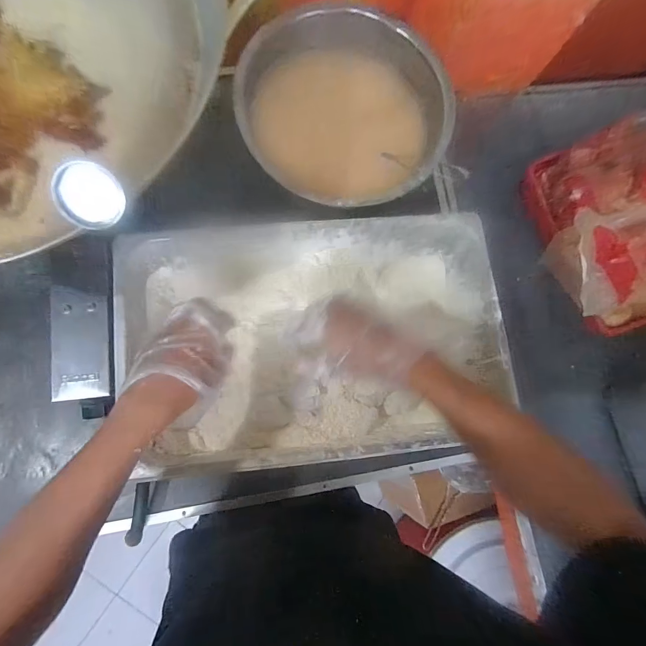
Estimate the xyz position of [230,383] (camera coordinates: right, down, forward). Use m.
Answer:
(-0.147, 0.099, 0.561)

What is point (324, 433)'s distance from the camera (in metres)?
0.51

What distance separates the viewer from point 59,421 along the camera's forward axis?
0.55m

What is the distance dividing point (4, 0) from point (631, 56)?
1382 millimetres

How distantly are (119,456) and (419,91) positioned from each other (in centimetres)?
67.1

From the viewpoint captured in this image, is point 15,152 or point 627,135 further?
point 627,135

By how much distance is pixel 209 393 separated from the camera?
1.148 feet

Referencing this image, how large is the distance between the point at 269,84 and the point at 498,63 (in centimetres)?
44.6

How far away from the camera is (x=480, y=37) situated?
0.72 m

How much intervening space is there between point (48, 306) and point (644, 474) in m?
1.01

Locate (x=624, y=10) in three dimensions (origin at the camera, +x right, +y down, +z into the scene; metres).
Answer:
(0.738, -0.760, 1.043)

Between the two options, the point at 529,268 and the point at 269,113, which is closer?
the point at 269,113

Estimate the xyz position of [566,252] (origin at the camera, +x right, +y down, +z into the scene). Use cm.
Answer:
(40.8, -11.3, 66.7)

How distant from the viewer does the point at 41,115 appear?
0.39 meters

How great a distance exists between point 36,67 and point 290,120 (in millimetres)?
345

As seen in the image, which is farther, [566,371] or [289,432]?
[566,371]

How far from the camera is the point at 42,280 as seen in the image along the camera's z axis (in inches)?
21.34

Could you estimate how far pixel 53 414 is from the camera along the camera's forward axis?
0.55 meters

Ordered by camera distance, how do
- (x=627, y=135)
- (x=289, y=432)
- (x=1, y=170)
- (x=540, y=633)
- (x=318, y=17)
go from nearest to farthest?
(x=540, y=633) < (x=1, y=170) < (x=289, y=432) < (x=318, y=17) < (x=627, y=135)

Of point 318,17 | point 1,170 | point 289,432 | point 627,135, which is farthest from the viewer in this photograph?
point 627,135

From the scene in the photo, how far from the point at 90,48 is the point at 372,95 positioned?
406mm

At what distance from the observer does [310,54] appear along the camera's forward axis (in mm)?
624

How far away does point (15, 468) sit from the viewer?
1.714 ft
